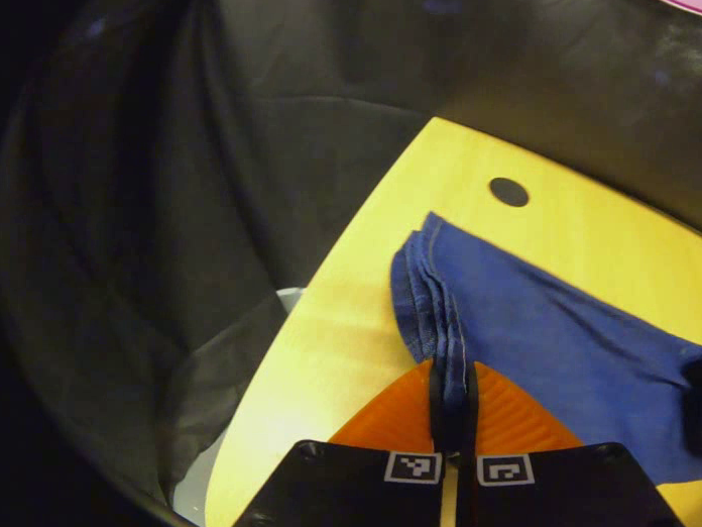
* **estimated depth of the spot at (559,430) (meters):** 0.072
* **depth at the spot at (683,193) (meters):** 0.272
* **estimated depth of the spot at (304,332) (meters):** 0.239
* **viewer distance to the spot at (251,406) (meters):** 0.205
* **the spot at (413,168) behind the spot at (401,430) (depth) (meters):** 0.272
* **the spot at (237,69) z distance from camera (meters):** 0.444
